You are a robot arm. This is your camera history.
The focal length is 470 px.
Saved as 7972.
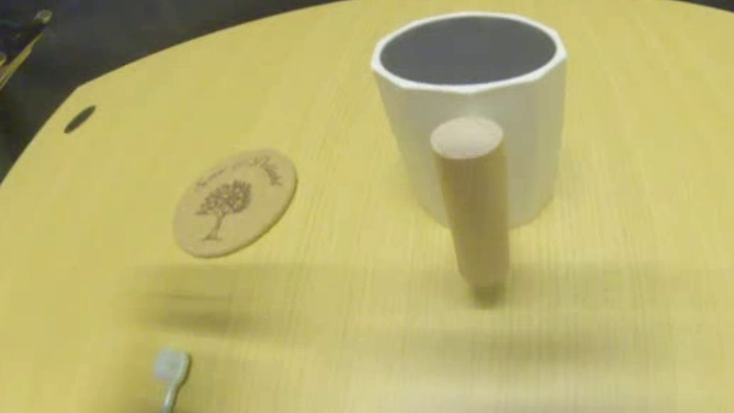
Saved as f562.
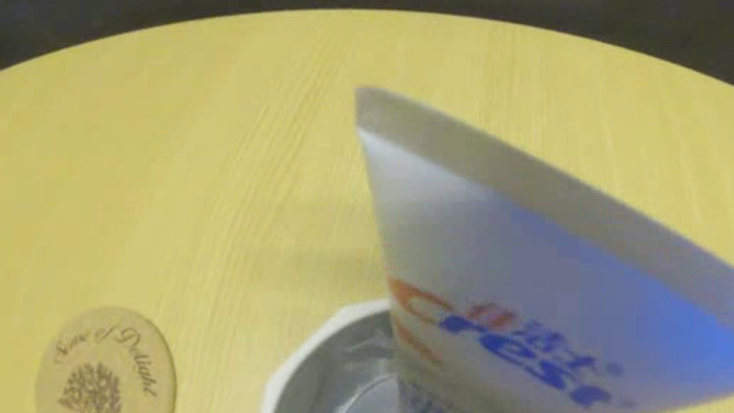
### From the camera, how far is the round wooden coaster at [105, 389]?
0.179 meters

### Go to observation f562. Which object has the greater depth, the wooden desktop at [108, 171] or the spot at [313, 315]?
the wooden desktop at [108, 171]

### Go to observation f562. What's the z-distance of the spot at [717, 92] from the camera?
0.293 meters

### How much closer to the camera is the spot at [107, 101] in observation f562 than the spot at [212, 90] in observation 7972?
0.094 meters

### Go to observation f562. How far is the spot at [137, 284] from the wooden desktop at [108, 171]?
0.104 meters

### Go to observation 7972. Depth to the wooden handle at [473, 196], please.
0.137 meters

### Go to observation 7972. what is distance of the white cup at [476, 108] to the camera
0.158 meters

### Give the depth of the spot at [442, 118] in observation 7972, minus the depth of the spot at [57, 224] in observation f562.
-0.082 meters

